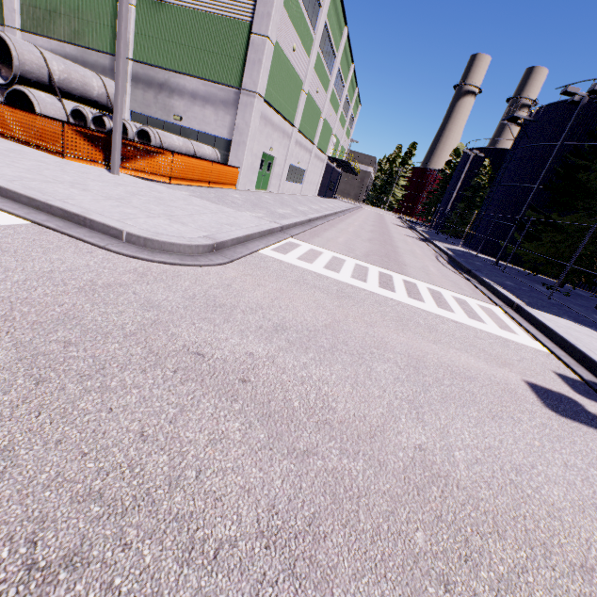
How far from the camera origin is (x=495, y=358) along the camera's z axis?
5.05m

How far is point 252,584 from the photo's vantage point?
4.77 feet

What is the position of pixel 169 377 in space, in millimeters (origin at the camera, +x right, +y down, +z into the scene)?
(-1100, 667, 2555)

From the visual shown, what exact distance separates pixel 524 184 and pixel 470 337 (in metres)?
26.1

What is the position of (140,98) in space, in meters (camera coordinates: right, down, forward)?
(-9.40, -11.93, 17.92)

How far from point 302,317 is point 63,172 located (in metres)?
7.85

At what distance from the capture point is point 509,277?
15.9 m

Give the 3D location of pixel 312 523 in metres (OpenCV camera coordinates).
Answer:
(0.08, 1.33, 1.79)

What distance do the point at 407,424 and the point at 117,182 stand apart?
967 cm

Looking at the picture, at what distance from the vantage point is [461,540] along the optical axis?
1.96 metres

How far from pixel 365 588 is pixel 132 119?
77.6 feet

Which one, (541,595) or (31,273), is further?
(31,273)

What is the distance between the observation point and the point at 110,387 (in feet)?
7.50

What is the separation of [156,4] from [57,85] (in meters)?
7.29

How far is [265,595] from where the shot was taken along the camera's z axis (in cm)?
143

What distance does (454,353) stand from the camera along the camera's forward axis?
4.74 meters

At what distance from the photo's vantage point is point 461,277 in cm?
1210

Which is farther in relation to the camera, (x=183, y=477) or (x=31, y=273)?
(x=31, y=273)

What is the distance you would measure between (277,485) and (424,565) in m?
0.95

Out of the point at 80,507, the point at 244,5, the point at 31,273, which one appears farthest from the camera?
the point at 244,5

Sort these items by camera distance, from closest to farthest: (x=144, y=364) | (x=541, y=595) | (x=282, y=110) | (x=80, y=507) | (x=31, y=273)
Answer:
(x=80, y=507), (x=541, y=595), (x=144, y=364), (x=31, y=273), (x=282, y=110)

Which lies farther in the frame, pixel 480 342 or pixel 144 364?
pixel 480 342

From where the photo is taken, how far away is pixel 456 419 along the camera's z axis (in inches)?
124
